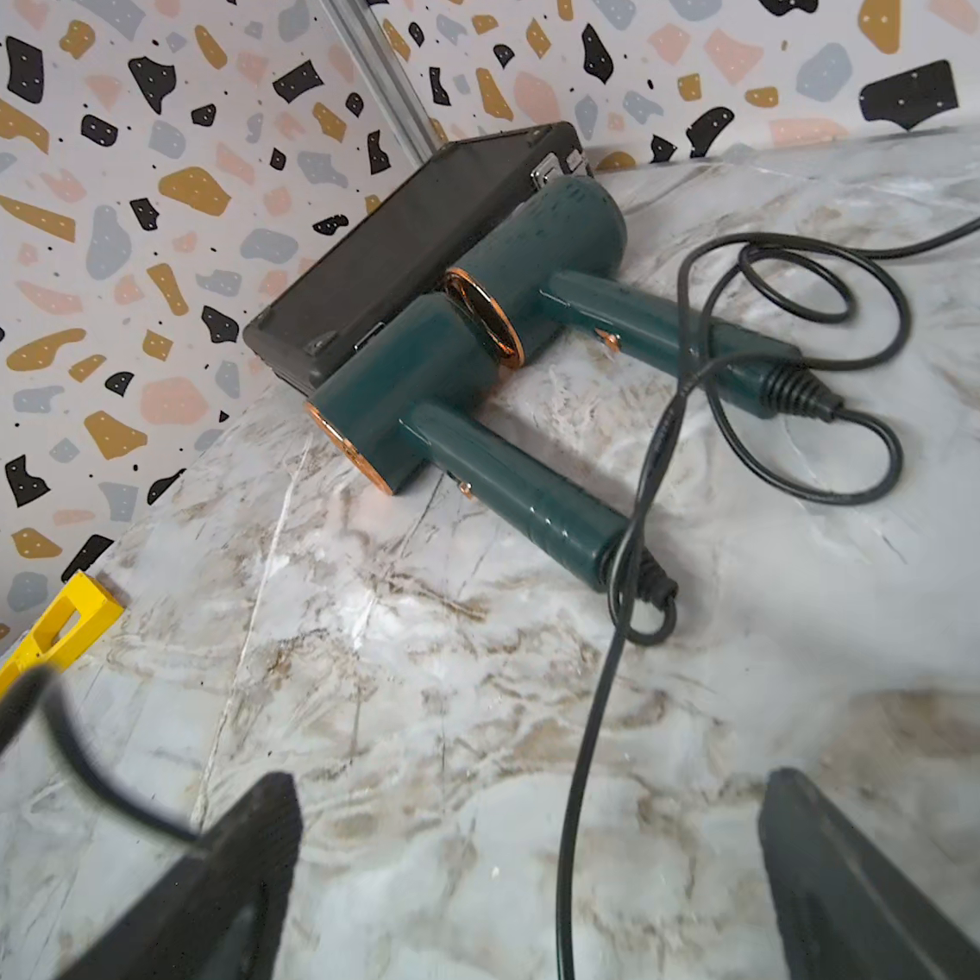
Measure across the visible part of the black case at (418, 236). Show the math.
Real size ≈ 30.9 cm
Opposite edges: (264, 361), (560, 122)
Size in the image = √((560 - 264)² + (361 - 122)²) = 380 px
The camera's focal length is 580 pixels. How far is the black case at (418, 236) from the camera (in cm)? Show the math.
Distance from the camera = focal length × real size / size in the image = 580 × 30.9 / 380 = 47.2 cm
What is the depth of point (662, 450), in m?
0.23
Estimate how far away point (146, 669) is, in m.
0.39
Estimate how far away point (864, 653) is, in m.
0.20
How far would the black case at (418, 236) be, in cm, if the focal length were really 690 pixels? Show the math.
Distance from the camera = focal length × real size / size in the image = 690 × 30.9 / 380 = 56.1 cm
